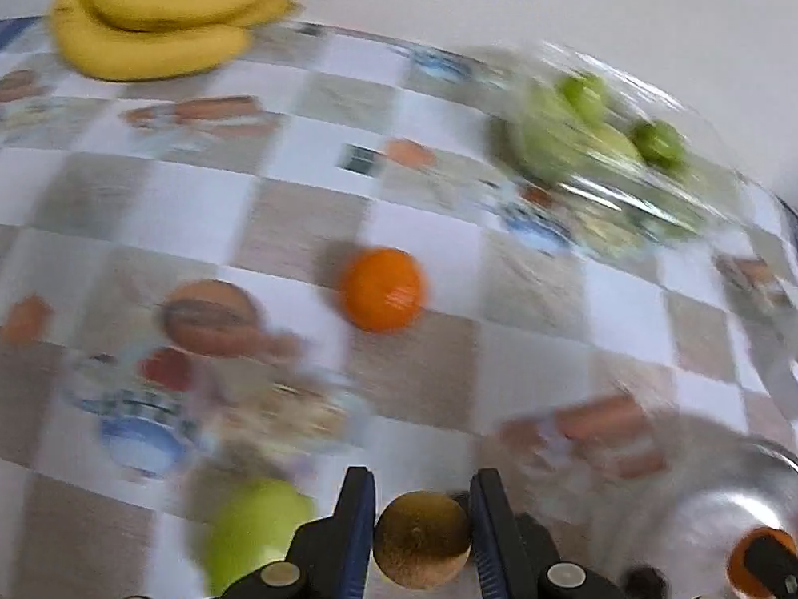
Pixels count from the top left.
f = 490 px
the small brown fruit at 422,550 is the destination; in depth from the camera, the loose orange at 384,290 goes closer
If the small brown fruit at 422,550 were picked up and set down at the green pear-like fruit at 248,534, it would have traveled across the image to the left.
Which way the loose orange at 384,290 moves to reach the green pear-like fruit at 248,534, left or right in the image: left.
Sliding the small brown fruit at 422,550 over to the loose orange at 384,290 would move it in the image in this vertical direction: up.
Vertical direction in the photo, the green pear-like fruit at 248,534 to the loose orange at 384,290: up.
